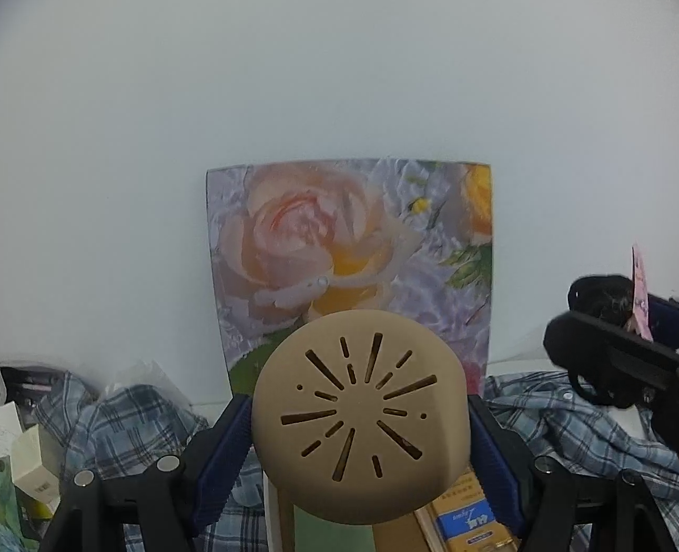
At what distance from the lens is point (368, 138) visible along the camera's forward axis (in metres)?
0.309

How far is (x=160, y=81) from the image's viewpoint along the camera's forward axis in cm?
25.2

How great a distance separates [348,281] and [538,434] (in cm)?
28.3

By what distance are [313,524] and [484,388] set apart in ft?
0.826

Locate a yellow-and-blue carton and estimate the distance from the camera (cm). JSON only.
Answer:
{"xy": [467, 525], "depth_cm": 19.5}

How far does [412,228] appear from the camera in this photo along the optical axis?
314 millimetres

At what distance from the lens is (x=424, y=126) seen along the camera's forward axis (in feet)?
1.022

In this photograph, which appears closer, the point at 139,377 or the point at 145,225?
the point at 145,225

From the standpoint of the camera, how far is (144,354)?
1.132 ft

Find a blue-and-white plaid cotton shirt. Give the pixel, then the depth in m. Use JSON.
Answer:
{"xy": [158, 420], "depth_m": 0.292}

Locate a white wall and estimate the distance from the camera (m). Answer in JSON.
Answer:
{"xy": [357, 62], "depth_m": 0.280}

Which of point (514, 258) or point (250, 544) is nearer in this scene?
point (250, 544)

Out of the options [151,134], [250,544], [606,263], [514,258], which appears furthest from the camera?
[606,263]

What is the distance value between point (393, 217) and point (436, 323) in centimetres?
12.0

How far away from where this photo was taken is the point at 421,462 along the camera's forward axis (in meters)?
0.083

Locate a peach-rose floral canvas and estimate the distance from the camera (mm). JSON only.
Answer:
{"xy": [352, 252], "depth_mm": 311}

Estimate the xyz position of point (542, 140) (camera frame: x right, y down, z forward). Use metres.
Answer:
(0.257, -0.184, 0.334)

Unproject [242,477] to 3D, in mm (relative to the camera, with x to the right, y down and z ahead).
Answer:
(-96, 189, 257)

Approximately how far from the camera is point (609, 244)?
408mm

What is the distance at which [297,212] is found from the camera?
302 mm

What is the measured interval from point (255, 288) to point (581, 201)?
0.459 meters
